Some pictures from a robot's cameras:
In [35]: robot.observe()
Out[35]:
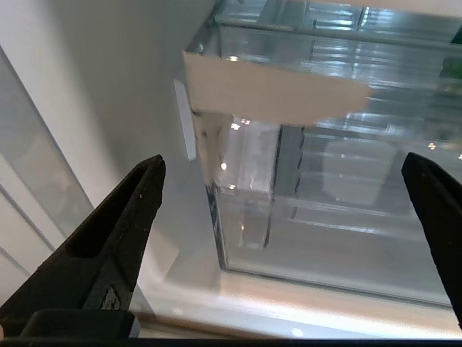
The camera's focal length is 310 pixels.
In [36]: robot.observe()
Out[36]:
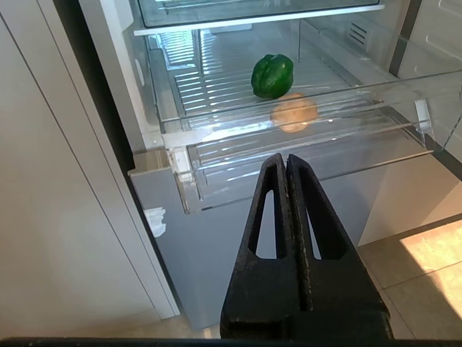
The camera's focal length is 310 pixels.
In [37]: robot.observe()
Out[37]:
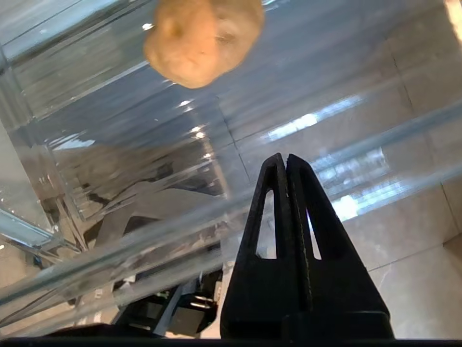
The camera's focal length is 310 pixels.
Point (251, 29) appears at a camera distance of 0.241 m.
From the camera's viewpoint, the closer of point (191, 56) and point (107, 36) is point (191, 56).
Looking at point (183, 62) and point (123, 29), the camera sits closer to point (183, 62).
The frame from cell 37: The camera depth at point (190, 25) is 0.225 m.
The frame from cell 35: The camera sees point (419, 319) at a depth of 0.172 m.
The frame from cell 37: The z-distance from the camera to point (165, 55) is 0.232 m.
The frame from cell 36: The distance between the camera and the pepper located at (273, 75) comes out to 0.582 m.
